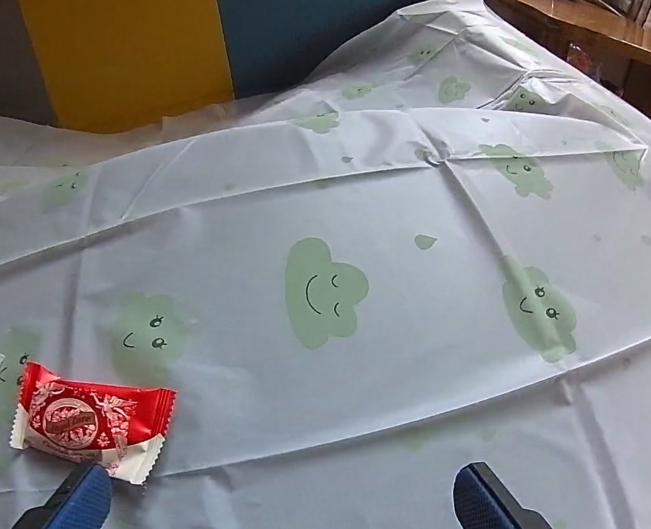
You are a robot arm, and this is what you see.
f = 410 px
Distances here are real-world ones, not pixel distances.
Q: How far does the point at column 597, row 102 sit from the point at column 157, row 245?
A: 19.9 in
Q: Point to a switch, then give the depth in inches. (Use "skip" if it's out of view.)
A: skip
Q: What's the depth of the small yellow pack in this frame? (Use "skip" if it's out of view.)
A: skip
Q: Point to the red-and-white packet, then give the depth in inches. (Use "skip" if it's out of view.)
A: column 91, row 422, 6.2 in
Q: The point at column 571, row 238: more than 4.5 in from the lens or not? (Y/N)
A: Y
